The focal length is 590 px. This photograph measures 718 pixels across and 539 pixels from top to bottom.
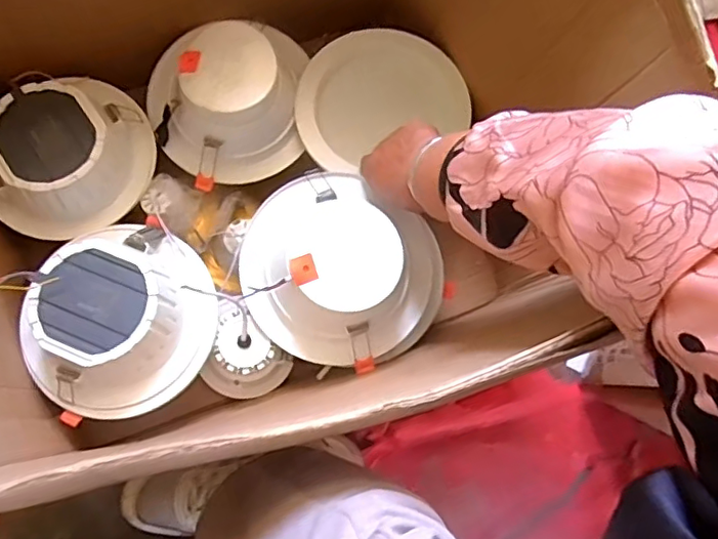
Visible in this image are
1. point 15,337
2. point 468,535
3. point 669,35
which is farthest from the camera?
point 468,535

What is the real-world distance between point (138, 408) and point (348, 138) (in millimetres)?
350

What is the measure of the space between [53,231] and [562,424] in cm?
58.1

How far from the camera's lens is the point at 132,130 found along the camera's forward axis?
0.606m

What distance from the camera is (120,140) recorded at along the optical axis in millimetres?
586

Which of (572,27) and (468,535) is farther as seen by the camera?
(468,535)

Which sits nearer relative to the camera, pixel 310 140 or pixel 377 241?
pixel 377 241

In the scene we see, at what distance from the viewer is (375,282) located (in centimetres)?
51.5

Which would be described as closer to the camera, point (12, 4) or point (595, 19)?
point (595, 19)

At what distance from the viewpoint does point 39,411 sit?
51.0 centimetres

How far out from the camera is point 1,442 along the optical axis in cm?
40.7

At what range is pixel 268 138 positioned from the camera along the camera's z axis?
2.029 ft

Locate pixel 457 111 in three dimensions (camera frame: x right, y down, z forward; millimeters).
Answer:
(105, -172, 653)

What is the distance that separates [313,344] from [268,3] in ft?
1.388

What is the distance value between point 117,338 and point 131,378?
0.049 metres

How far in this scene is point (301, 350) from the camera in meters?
0.563

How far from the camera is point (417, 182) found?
50.0 cm

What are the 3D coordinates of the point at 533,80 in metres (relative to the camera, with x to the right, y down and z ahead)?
(0.160, -0.176, 0.562)

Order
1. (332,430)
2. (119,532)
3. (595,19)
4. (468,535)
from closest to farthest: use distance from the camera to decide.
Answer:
(332,430), (595,19), (119,532), (468,535)

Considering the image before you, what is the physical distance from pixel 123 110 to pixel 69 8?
0.127 metres

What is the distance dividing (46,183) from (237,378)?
0.857 ft

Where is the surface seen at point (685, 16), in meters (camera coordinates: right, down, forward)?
(0.198, -0.154, 0.374)

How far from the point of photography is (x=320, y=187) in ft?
1.864
